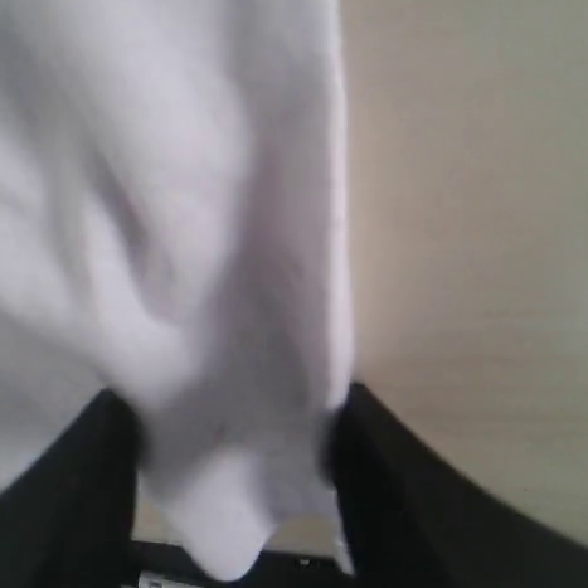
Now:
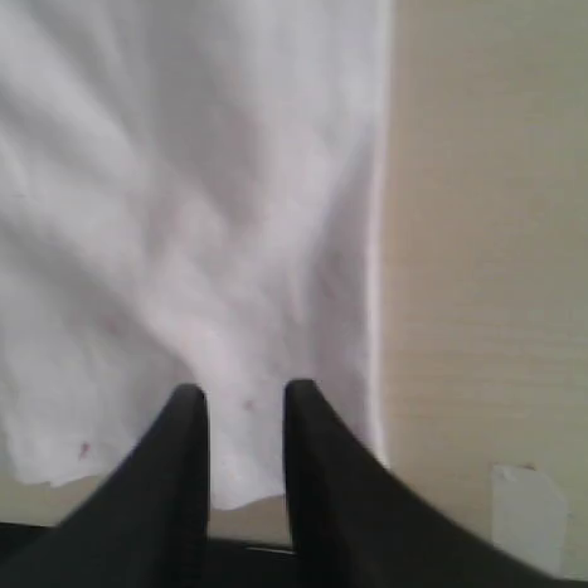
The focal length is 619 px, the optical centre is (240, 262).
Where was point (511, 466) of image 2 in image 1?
out of view
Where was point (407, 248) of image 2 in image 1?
[452, 237]
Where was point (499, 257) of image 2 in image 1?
out of view
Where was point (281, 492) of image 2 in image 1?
on the gripper
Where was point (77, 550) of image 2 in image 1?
on the gripper
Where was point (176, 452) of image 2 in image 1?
on the gripper
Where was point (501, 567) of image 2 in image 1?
on the gripper
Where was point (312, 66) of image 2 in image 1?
out of view
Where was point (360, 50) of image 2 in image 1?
out of view
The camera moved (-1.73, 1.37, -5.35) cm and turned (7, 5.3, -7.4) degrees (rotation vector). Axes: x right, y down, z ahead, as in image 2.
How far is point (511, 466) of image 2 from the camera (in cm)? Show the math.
Match in image 1: out of view, so can't triangulate
Depth by eye ~ 17.3 cm
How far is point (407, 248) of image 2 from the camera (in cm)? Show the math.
Match in image 1: (452, 237)
Lens distortion: small
Corrected for the turn = (452, 237) rotated by (-7, -5.3, 7.4) degrees = (387, 336)
Disparity in y = 336 - 248 = 88 px
Pixels from centre = 336 - 262 = 74 px
Depth = (focal length * move down - pixels from centre * move ahead) / disparity = (619 * 1.37 - 74 * (-5.35)) / 88 = (848.03 - (-395.9)) / 88 = 1243.93 / 88 = 14.1 cm
